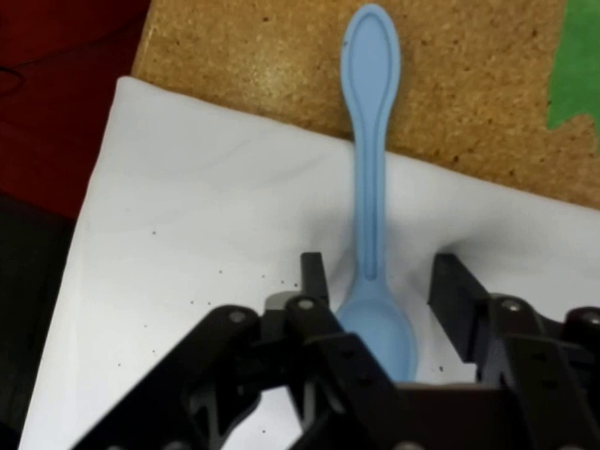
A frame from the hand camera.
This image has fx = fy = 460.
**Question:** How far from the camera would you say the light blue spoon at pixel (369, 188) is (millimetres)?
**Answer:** 162 millimetres

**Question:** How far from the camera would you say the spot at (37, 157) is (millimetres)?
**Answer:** 877 millimetres

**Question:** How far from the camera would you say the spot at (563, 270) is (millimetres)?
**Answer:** 163 millimetres

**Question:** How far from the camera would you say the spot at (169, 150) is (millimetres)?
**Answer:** 179 millimetres

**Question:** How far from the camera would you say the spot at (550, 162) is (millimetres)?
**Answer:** 162 millimetres

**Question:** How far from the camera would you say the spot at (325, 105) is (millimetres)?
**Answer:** 172 millimetres

